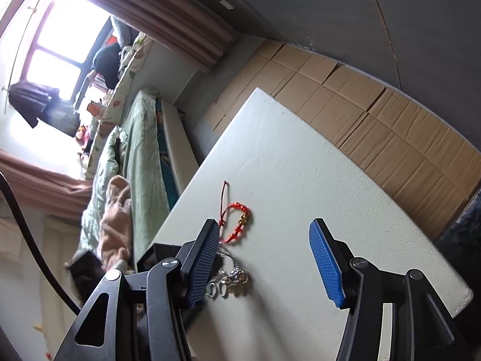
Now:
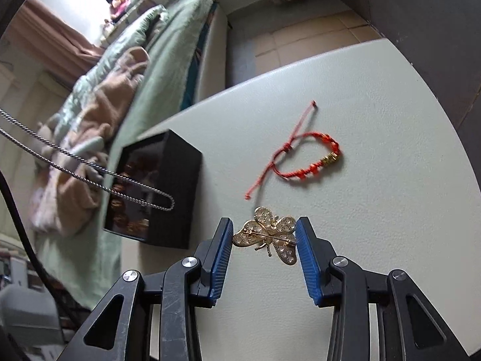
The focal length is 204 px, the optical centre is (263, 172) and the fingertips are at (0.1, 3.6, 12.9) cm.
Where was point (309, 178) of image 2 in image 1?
[239, 236]
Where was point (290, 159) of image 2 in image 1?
[226, 229]
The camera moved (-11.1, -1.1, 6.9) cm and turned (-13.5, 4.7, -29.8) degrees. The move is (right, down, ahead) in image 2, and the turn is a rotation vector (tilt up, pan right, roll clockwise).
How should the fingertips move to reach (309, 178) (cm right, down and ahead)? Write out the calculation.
In image 1: (239, 236)
Lens distortion: small
Corrected for the turn = (239, 236) rotated by (13.5, -4.7, 29.8) degrees = (207, 165)
Disparity in x = 207 - 309 = -102 px
Pixels from centre = 207 - 263 = -56 px
Depth = (focal length * move right - pixels from centre * move ahead) / disparity = (204 * (-11.1) - (-56) * 6.9) / (-102) = (-2264.4 - (-386.4)) / (-102) = -1878 / (-102) = 18.4 cm
Right of the camera = (x - centre x) * depth / focal length = (309 - 263) * 18.4 / 204 = 4.1 cm
Down from the camera = (y - centre y) * depth / focal length = (178 - 172) * 18.4 / 204 = 0.5 cm
Offset = (right, down, depth) - fingertips = (4.1, 0.5, 18.4) - (0.1, 3.6, 12.9) = (4.0, -3.1, 5.5) cm
Between the fingers? no
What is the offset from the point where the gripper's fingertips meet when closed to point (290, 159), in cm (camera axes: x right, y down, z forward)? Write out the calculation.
In image 1: (226, 229)
Lens distortion: small
Corrected for the turn = (226, 229) rotated by (13.5, -4.7, 29.8) degrees = (199, 152)
Disparity in x = 199 - 290 = -91 px
Pixels from centre = 199 - 263 = -64 px
Depth = (focal length * move right - pixels from centre * move ahead) / disparity = (204 * (-11.1) - (-64) * 6.9) / (-91) = (-2264.4 - (-441.6)) / (-91) = -1822.8 / (-91) = 20.0 cm
Right of the camera = (x - centre x) * depth / focal length = (290 - 263) * 20.0 / 204 = 2.6 cm
Down from the camera = (y - centre y) * depth / focal length = (159 - 172) * 20.0 / 204 = -1.3 cm
Offset = (right, down, depth) - fingertips = (2.6, -1.3, 20.0) - (0.1, 3.6, 12.9) = (2.5, -4.9, 7.1) cm
Between the fingers? no
